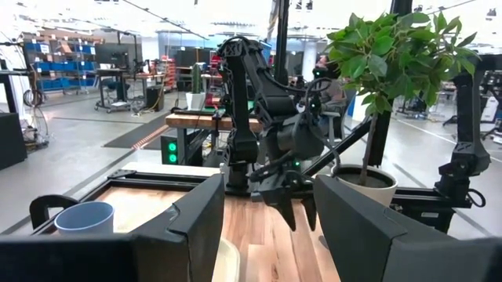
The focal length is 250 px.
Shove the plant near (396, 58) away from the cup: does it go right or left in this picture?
right

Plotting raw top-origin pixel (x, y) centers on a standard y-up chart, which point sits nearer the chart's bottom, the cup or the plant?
the plant

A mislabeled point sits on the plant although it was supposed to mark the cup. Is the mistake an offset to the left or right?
right

